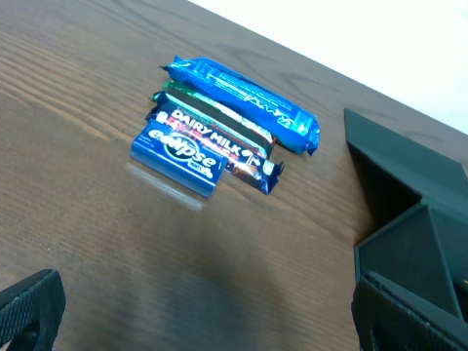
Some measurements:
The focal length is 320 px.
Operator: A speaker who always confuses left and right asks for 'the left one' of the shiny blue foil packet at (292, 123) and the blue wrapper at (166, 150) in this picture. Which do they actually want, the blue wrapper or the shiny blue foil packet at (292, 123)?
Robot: the shiny blue foil packet
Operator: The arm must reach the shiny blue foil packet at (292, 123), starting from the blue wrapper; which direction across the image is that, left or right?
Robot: right
